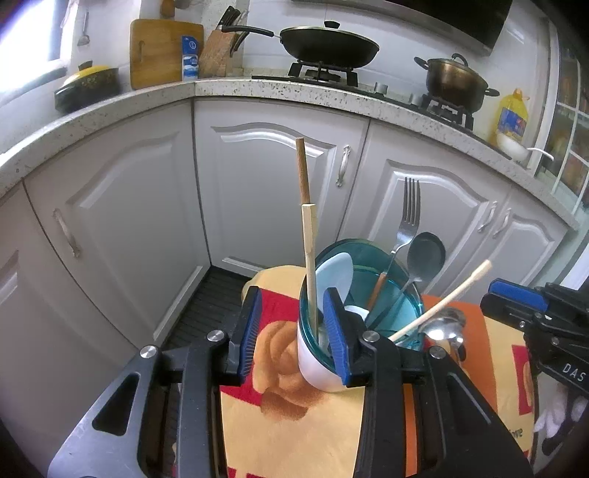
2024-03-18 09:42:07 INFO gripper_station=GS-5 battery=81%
> nearer the camera? pixel (454,223) or pixel (243,281)
pixel (454,223)
> please estimate depth for pixel (159,311)
60.2 cm
> What's the z-distance of pixel (387,178) from the camera?
50.1 cm
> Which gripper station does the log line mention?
The log line gives the gripper station as GS-5.
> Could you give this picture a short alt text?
A robot gripper reaches toward a container of utensils on a colourful cloth in a kitchen with pale cabinets.
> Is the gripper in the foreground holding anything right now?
Its blue-tipped fingers are open on either side of the utensil container's edge and a wooden stick, and it doesn't clearly have a grip on anything.
> is the spot at (359,294) closer than 30 cm to the camera
Write 1 for yes and 0 for no.
1
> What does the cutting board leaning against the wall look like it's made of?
Wood
